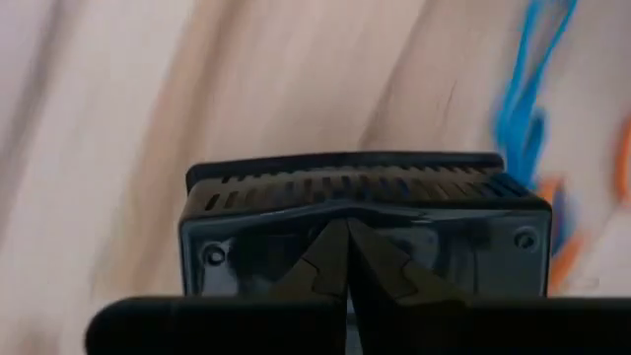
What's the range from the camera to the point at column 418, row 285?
2.5 in.
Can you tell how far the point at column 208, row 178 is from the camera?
4.9 in.
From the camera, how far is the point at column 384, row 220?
4.1 in.
